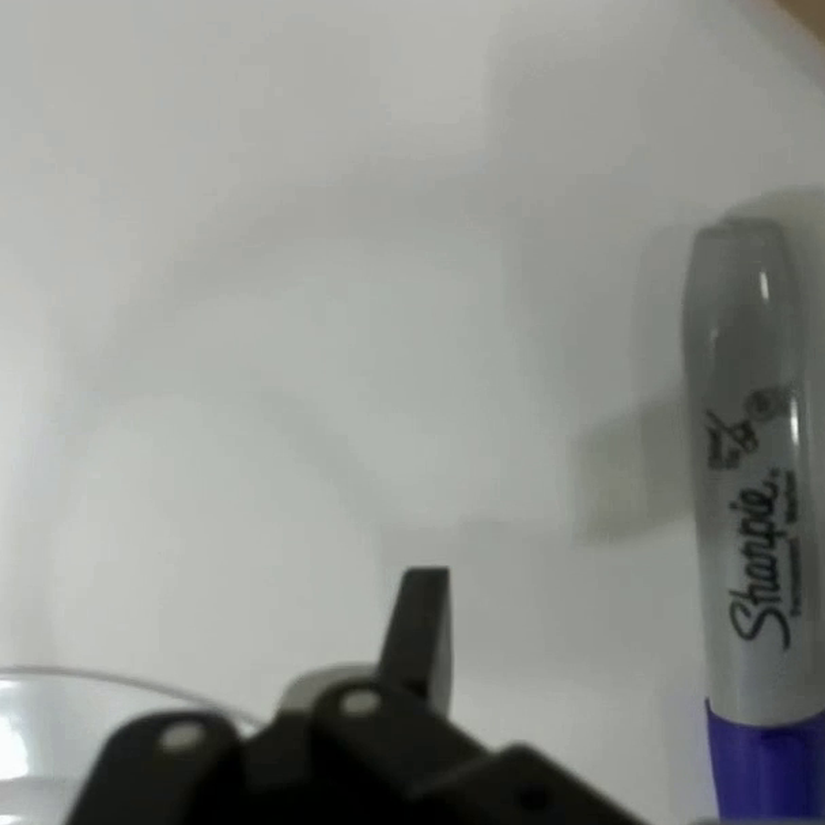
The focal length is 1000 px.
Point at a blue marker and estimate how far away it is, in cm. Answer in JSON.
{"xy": [748, 419], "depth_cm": 16.4}
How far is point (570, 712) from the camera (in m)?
0.20
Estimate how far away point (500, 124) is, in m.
0.16
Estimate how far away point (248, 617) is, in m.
0.20
